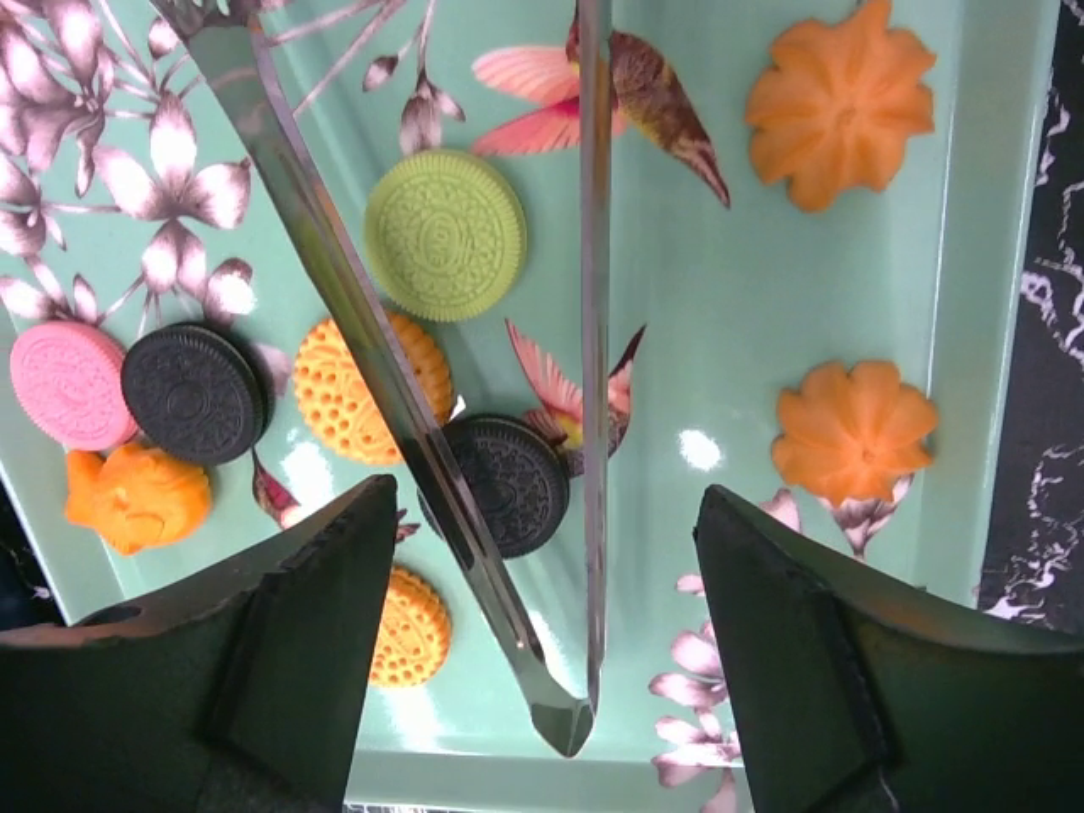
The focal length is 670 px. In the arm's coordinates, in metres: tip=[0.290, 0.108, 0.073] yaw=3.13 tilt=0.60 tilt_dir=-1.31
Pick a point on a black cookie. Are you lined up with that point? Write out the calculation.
Black cookie: pixel (517, 478)
Spot straight below the gripper: (574, 428)
Error right in the image ≈ -0.015 m
Error up in the image ≈ -0.012 m
Image right, in the arm's axes = (cos(yaw), sin(yaw)) = (cos(3.13), sin(3.13)) = (-1.000, 0.012)
Image up, in the arm's axes = (-sin(yaw), cos(yaw)) = (-0.012, -1.000)
Move = error right × image right + error up × image up = -0.015 × (-1.000, 0.012) + (-0.012) × (-0.012, -1.000) = (0.015, 0.012) m
New position = tip + move = (0.290, 0.108) + (0.015, 0.012) = (0.305, 0.120) m
Distance to move = √(0.015² + 0.012²) = 0.019 m
Lined up (within 0.02 m)? 0.019 < 0.02, so yes
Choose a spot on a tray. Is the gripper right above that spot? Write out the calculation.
Tray: pixel (754, 292)
Spot straight below the gripper: (574, 428)
Error right in the image ≈ 0.049 m
Error up in the image ≈ 0.042 m
Image right, in the arm's axes = (cos(yaw), sin(yaw)) = (cos(3.13), sin(3.13)) = (-1.000, 0.012)
Image up, in the arm's axes = (-sin(yaw), cos(yaw)) = (-0.012, -1.000)
Move = error right × image right + error up × image up = 0.049 × (-1.000, 0.012) + 0.042 × (-0.012, -1.000) = (-0.050, -0.041) m
New position = tip + move = (0.290, 0.108) + (-0.050, -0.041) = (0.240, 0.067) m
Distance to move = √((-0.050)² + (-0.041)²) = 0.065 m
Lined up (within 0.02 m)? 0.065 ≥ 0.02, so no
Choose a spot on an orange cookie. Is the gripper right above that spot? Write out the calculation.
Orange cookie: pixel (415, 625)
Spot straight below the gripper: (574, 428)
Error right in the image ≈ -0.053 m
Error up in the image ≈ -0.071 m
Image right, in the arm's axes = (cos(yaw), sin(yaw)) = (cos(3.13), sin(3.13)) = (-1.000, 0.012)
Image up, in the arm's axes = (-sin(yaw), cos(yaw)) = (-0.012, -1.000)
Move = error right × image right + error up × image up = -0.053 × (-1.000, 0.012) + (-0.071) × (-0.012, -1.000) = (0.054, 0.070) m
New position = tip + move = (0.290, 0.108) + (0.054, 0.070) = (0.344, 0.178) m
Distance to move = √(0.054² + 0.070²) = 0.088 m
Lined up (within 0.02 m)? 0.088 ≥ 0.02, so no
